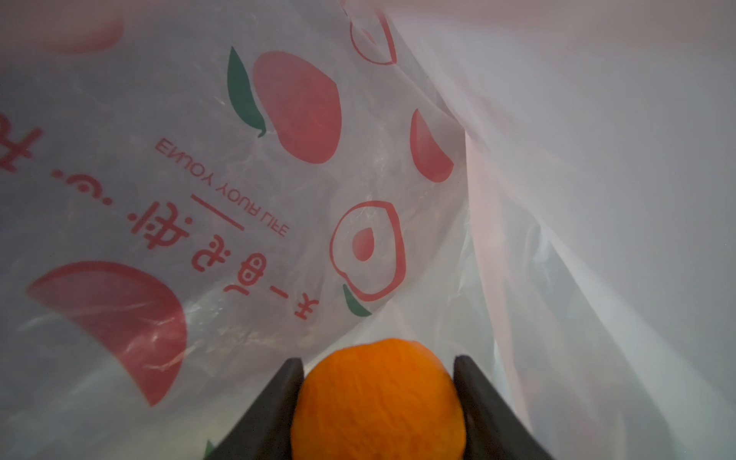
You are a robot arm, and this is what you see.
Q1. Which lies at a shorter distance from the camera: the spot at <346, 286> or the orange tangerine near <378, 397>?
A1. Of the spot at <346, 286> and the orange tangerine near <378, 397>, the lower depth value goes to the orange tangerine near <378, 397>.

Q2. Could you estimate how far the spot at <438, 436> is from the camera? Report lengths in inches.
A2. The spot at <438, 436> has a depth from the camera of 2.7 in.

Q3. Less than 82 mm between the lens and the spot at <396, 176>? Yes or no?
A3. No

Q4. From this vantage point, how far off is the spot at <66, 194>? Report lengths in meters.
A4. The distance from the camera to the spot at <66, 194> is 0.095 m.

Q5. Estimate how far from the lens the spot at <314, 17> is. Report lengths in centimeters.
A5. From the viewpoint of this photo, the spot at <314, 17> is 15.0 cm away.

